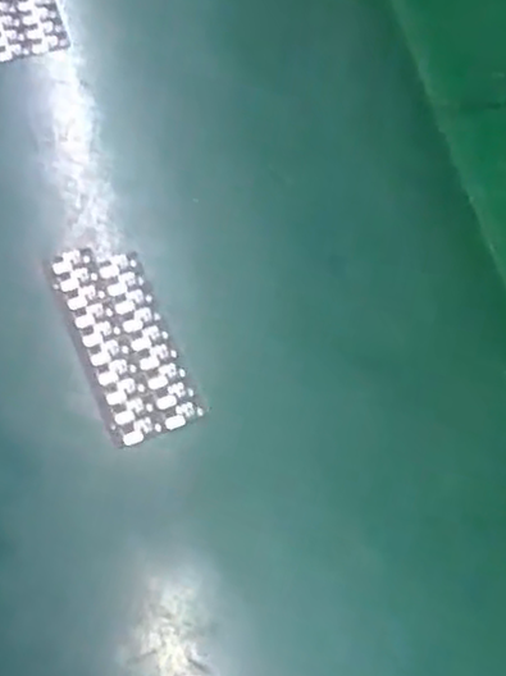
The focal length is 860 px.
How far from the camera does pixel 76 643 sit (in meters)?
0.331

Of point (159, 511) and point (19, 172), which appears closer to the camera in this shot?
point (159, 511)

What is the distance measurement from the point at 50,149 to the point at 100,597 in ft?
0.716

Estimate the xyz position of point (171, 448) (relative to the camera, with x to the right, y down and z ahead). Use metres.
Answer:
(-0.036, 0.048, 0.370)

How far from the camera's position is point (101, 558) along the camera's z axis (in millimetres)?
344

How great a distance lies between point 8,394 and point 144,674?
0.131 meters

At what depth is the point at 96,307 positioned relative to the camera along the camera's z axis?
0.391 metres

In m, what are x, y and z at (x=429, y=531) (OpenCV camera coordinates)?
(0.077, 0.085, 0.379)

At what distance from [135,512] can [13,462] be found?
0.056 meters

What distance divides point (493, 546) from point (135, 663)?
0.527 ft

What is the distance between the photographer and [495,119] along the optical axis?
472 millimetres

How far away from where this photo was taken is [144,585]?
343mm

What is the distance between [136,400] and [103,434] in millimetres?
22

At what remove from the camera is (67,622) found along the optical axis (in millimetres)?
333

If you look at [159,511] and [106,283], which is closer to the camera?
[159,511]

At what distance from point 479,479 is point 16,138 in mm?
272

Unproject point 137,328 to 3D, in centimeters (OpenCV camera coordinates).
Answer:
(-5.3, -0.4, 38.9)

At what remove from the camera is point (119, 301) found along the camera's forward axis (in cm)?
39.3

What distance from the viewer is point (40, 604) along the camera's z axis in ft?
1.094

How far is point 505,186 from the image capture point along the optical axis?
45.4 cm
